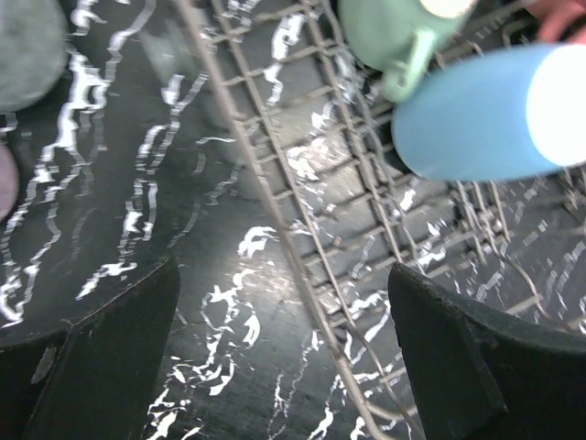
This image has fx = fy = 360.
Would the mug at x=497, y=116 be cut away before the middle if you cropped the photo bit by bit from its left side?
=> no
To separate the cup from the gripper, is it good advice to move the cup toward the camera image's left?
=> no
